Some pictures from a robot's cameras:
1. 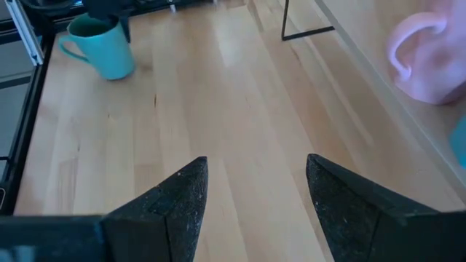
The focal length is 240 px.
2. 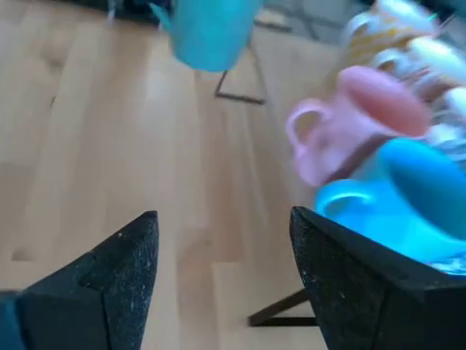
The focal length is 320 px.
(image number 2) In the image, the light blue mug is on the right.
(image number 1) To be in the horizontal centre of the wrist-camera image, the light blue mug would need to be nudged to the right.
